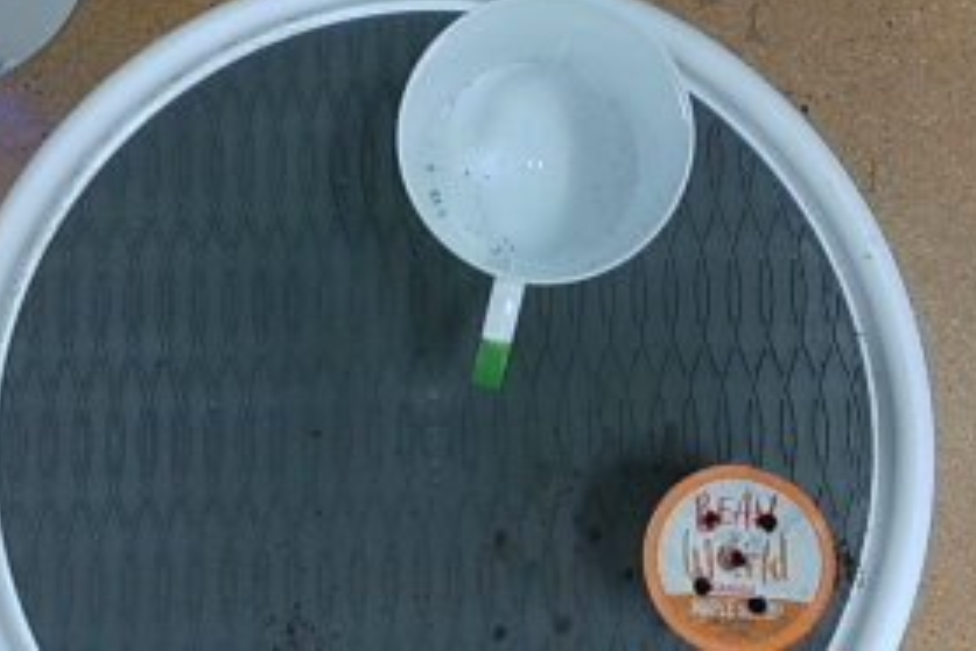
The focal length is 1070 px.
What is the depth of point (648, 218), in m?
0.278
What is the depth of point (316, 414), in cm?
33.6
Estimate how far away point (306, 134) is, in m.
0.343
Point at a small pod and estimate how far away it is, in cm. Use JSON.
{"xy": [743, 547], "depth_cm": 29.2}
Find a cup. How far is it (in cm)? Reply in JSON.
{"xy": [547, 145], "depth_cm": 32.9}
